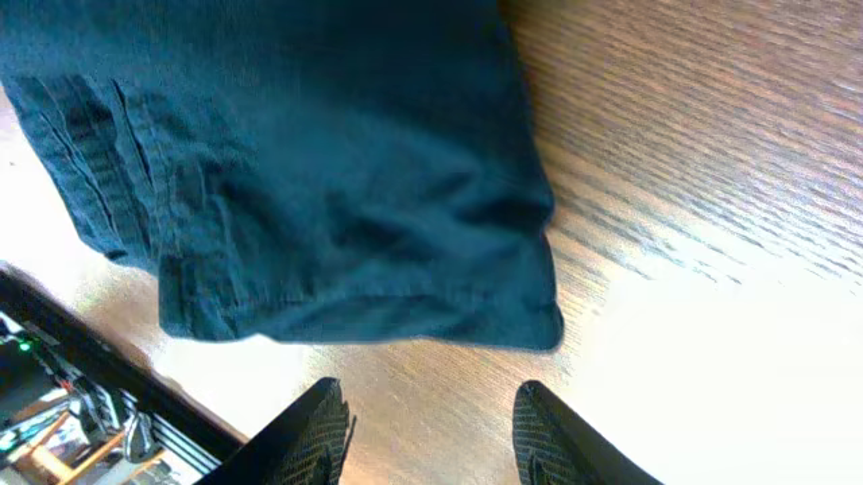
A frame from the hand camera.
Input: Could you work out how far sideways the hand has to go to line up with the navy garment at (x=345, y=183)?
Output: Left 3.1 centimeters.
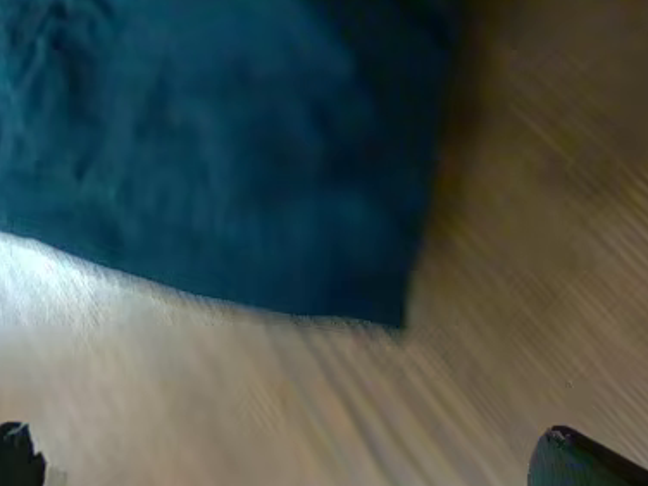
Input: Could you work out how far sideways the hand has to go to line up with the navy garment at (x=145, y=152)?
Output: Left 4.1 centimeters.
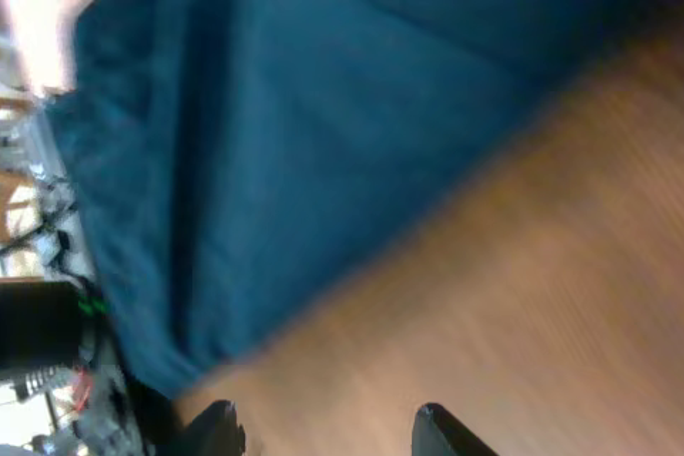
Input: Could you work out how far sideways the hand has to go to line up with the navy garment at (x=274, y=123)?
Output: Left 2.4 centimeters.
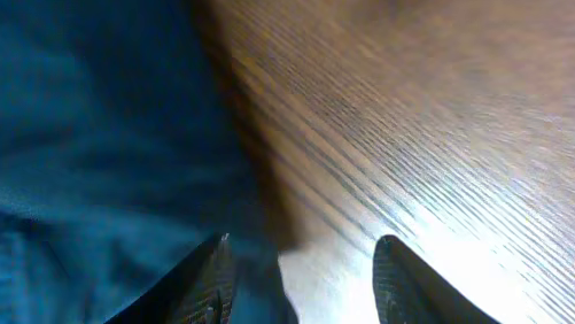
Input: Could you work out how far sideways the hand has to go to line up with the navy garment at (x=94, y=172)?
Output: Left 9.3 centimeters.
